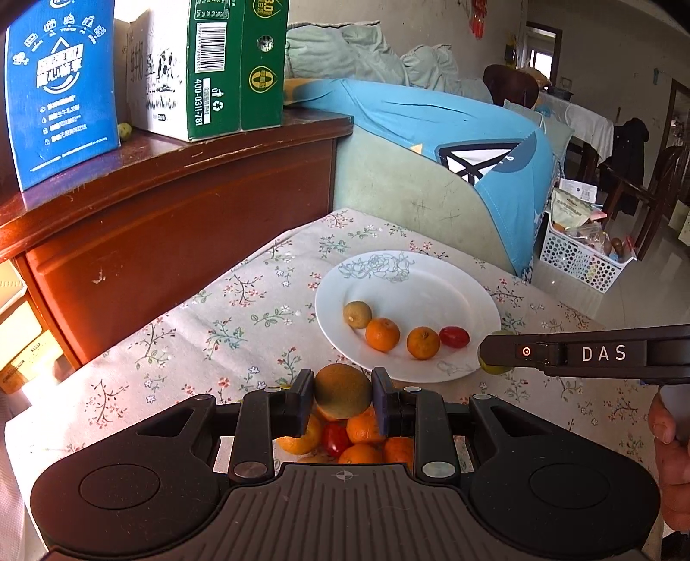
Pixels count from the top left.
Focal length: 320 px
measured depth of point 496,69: 147 centimetres.
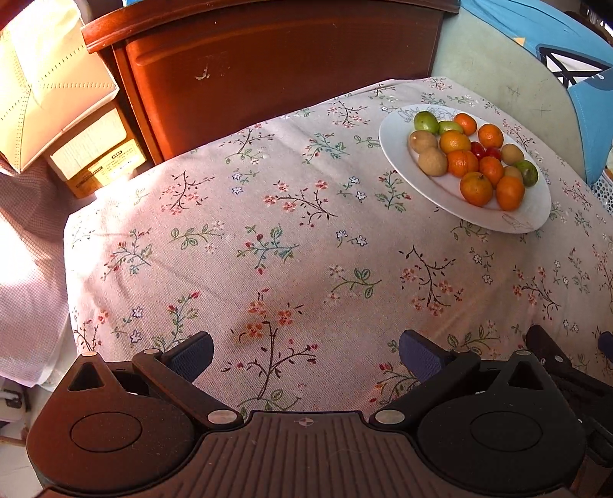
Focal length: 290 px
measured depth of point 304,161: 25 centimetres.
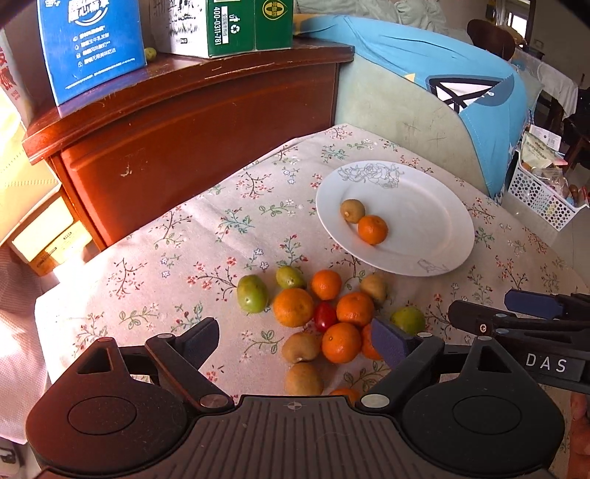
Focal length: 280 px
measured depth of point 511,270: 27 centimetres.
